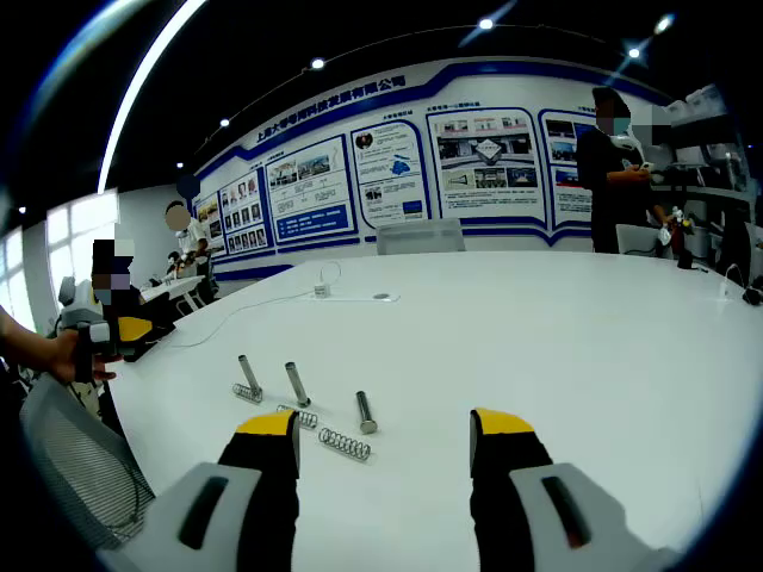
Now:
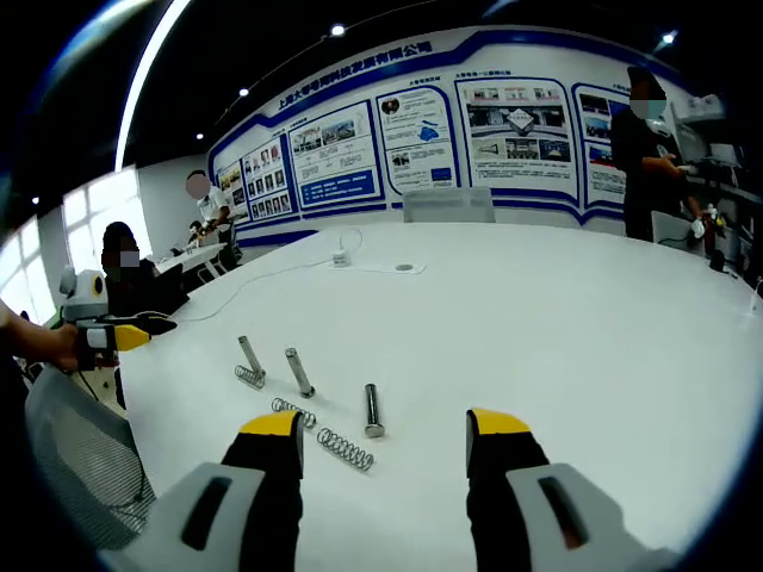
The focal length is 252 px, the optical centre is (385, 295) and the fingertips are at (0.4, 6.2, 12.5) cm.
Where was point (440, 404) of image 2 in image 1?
[431, 409]
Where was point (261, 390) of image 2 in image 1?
[260, 404]
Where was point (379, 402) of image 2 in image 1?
[370, 406]
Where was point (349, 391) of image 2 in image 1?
[342, 397]
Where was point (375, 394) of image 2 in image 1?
[366, 400]
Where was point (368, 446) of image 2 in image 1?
[365, 440]
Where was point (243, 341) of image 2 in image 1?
[243, 359]
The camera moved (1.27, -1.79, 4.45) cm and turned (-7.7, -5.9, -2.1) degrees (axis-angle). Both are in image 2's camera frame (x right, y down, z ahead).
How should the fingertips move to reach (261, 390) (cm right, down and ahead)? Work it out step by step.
In image 1: (260, 404)
Lens distortion: too large to triangulate
Depth by eye ≈ 25.8 cm
Right of the camera ≈ -14.8 cm
Down from the camera ≈ 11.3 cm
Offset = (right, down, depth) − fingertips = (-14.8, 11.3, 25.8) − (0.4, 6.2, 12.5) = (-15.2, 5.1, 13.3) cm
Is that point where the fingertips would close? no
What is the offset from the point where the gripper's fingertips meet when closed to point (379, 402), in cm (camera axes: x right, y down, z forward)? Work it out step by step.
In image 1: (370, 406)
Lens distortion: small
Corrected for the turn = (370, 406) rotated by (7.7, 5.9, 2.1) degrees = (393, 367)
Parallax in y = 367 − 402 = -35 px
Pixels from centre = 367 − 295 = 72 px
Depth = (focal length × move down − pixels from centre × move ahead) / parallax = (252 × (-1.79) − 72 × 4.45) / (-35) = (-451.08 − 320.4) / (-35) = -771.48 / (-35) = 22.0 cm
Right of the camera ≈ -0.6 cm
Down from the camera ≈ 10.0 cm
Offset = (right, down, depth) − fingertips = (-0.6, 10.0, 22.0) − (0.4, 6.2, 12.5) = (-1.0, 3.8, 9.5) cm
Is that point where the fingertips would close? no
